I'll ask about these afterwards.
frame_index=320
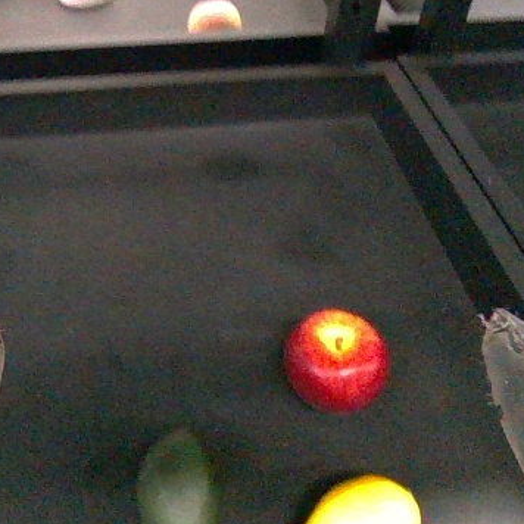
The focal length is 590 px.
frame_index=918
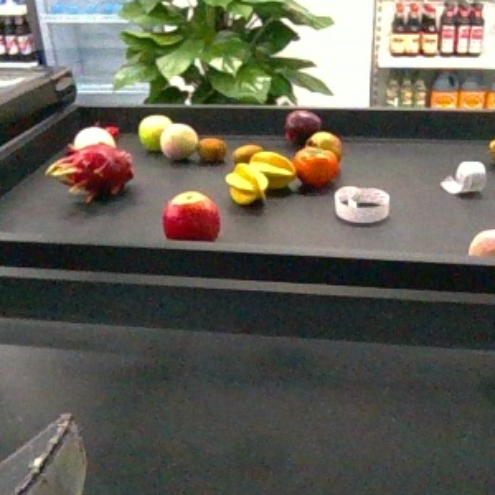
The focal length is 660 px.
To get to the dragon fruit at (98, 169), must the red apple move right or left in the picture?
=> Left.
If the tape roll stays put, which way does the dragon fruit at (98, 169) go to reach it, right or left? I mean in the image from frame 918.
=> Right.
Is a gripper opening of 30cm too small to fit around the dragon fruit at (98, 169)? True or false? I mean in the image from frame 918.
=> False.
